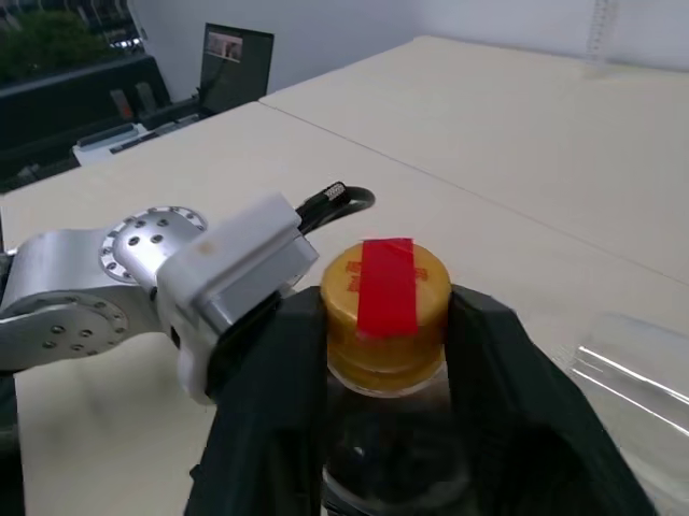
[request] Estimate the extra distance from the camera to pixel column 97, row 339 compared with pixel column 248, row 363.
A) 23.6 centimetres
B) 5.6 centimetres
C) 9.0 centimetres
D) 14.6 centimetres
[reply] D
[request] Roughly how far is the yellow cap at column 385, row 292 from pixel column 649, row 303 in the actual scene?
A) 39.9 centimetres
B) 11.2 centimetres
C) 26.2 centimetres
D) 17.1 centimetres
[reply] C
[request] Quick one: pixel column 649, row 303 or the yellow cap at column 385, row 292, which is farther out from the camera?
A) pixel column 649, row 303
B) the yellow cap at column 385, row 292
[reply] A
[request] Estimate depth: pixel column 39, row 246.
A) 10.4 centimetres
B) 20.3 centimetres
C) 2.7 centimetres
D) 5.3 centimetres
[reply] B
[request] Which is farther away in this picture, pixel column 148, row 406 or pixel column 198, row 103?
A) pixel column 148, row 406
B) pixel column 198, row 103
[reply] B
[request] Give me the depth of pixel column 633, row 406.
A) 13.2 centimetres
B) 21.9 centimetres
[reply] B
